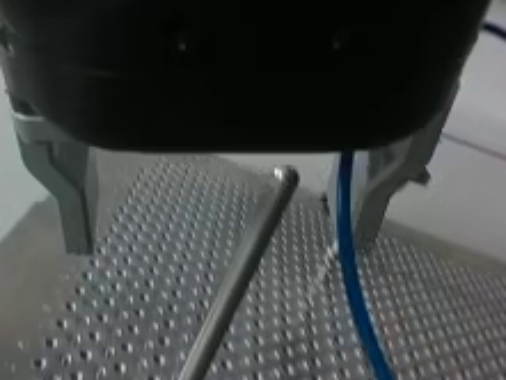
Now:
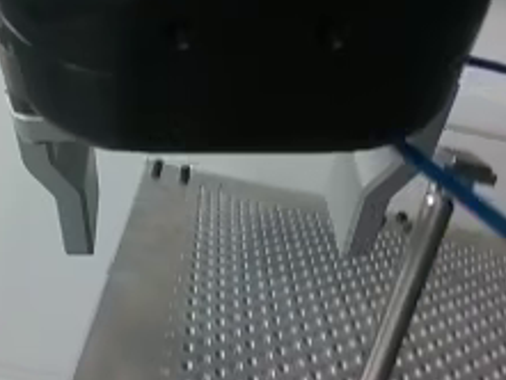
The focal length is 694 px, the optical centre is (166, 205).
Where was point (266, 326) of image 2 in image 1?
[168, 282]
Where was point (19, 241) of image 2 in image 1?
out of view
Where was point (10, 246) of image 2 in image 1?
out of view
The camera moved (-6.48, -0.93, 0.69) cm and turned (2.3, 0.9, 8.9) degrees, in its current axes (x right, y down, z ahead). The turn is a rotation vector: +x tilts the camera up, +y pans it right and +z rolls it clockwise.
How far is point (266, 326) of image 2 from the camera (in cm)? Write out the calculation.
Match in image 1: (168, 282)
Lens distortion: small
Without the rotation = (168, 282) rotated by (-2.3, -0.9, -8.9) degrees = (171, 310)
Parallax in x = 171 − 266 = -95 px
Pixels from centre = 171 − 166 = 5 px
Depth = (focal length × move right − pixels from centre × move ahead) ÷ parallax = (694 × (-6.48) − 5 × 0.69) ÷ (-95) = (-4497.12 − 3.45) ÷ (-95) = -4500.57 ÷ (-95) = 47.4 cm
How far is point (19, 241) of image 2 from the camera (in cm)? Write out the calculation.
Match in image 1: out of view, so can't triangulate
Estimated depth ≈ 131.7 cm
